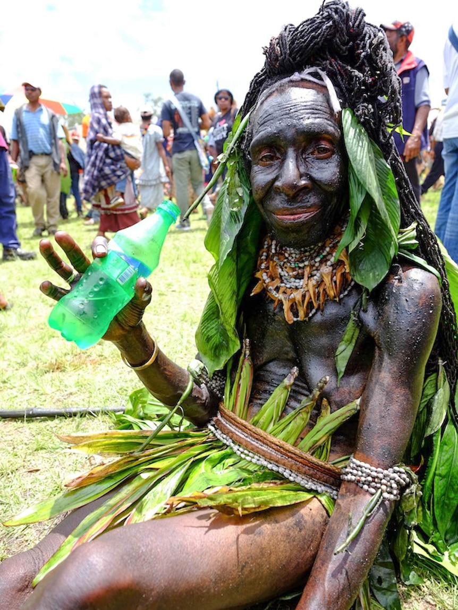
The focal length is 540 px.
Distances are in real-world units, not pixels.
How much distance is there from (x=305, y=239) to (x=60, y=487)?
5.65 feet

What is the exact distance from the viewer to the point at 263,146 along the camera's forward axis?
70.6 inches

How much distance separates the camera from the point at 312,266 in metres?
1.86

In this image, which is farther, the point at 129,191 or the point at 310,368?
the point at 129,191

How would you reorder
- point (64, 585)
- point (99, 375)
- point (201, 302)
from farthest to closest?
point (201, 302) → point (99, 375) → point (64, 585)

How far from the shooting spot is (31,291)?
6176 millimetres

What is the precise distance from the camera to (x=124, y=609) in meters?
1.31

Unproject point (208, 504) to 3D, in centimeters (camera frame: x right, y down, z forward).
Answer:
(-6, 57, 156)

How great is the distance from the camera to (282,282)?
194 centimetres

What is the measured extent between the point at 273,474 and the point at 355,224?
0.87 m

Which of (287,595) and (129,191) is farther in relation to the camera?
(129,191)

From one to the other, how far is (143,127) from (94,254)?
12.1 metres

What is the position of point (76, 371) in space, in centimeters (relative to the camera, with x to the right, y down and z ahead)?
(-111, 48, 396)

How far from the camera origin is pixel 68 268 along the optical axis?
1.76 meters

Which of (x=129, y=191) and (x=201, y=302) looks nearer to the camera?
(x=201, y=302)

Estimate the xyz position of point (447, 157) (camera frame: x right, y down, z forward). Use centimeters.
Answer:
(183, -123, 455)

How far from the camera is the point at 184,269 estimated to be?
6715mm

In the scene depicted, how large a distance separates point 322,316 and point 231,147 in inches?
27.8

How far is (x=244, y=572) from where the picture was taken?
58.8 inches

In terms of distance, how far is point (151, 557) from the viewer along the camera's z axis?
1.38 m

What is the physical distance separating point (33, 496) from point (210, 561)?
1.43 metres

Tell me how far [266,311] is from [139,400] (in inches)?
39.2

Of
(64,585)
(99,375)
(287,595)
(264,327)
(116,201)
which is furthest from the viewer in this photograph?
(116,201)
